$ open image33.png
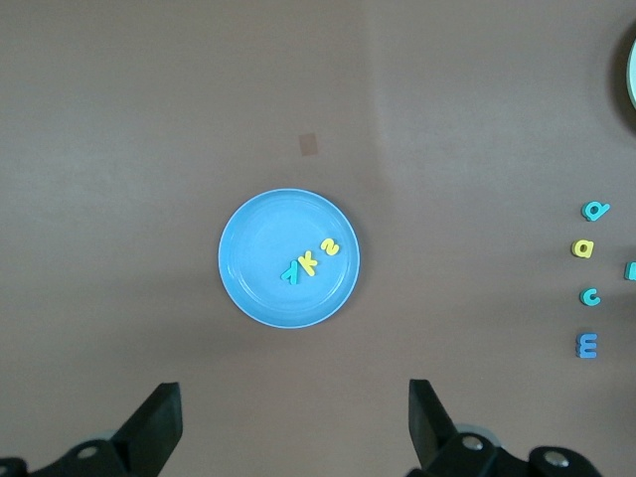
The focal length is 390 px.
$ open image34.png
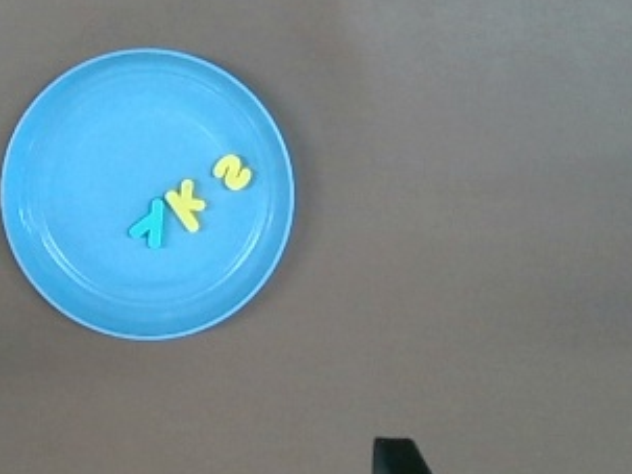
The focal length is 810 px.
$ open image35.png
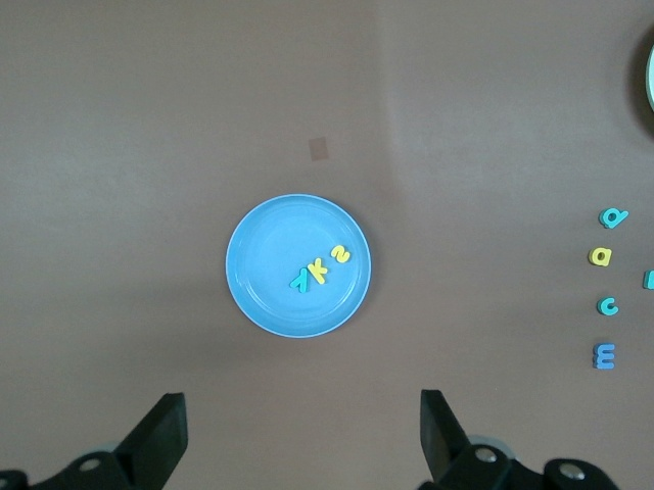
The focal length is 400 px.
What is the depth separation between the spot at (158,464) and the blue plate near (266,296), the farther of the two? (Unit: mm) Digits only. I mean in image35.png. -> 432
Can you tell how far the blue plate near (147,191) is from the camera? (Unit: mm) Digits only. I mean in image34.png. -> 550
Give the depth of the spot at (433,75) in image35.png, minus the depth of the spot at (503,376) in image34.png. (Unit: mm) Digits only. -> -82
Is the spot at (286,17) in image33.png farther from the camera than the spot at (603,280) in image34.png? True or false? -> False
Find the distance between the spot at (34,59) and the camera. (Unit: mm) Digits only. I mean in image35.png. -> 541
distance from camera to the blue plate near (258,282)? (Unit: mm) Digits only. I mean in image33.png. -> 558
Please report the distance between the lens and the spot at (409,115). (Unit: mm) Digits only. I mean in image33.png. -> 536
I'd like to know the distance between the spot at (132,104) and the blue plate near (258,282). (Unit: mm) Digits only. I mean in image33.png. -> 311
